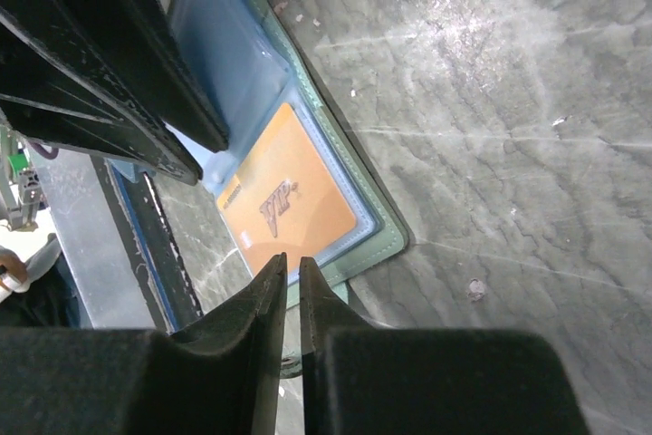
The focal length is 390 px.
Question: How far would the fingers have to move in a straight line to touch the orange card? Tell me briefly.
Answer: Estimated at 3.1 centimetres.

